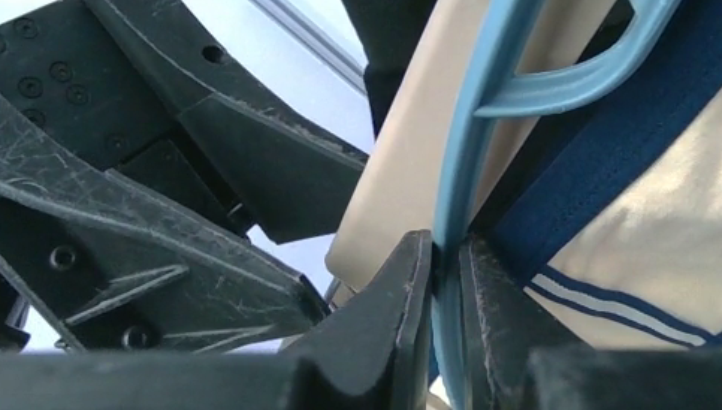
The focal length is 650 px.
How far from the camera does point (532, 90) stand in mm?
110

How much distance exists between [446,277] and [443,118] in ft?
0.108

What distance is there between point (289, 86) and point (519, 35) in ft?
3.088

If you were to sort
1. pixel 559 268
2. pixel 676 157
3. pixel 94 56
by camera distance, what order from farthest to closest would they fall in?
pixel 94 56, pixel 559 268, pixel 676 157

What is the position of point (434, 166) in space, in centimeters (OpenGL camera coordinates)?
(1.6, 0.8, -13.9)

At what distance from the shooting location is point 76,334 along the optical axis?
18.5 cm

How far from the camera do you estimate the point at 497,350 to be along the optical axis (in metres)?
0.079

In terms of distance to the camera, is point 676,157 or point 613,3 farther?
point 676,157

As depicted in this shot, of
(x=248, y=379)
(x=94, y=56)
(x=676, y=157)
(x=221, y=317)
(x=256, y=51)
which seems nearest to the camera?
(x=248, y=379)

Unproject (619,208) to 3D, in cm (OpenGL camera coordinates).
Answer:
(5.8, -0.1, -13.8)

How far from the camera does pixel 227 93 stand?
19.5cm

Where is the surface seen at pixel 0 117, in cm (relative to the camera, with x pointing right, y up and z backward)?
(-8.9, 2.2, -17.4)

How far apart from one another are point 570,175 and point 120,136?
0.447ft

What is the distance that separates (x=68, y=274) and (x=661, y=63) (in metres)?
0.158

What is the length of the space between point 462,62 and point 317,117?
93.5cm

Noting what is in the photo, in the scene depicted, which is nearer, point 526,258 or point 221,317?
point 526,258

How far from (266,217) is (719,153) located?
0.140 m

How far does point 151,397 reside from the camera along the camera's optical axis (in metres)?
0.035

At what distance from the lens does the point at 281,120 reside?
189 millimetres

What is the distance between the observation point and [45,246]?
0.184 metres

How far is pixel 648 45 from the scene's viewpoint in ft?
0.331

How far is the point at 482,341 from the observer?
83 millimetres

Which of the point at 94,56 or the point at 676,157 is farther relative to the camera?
the point at 94,56
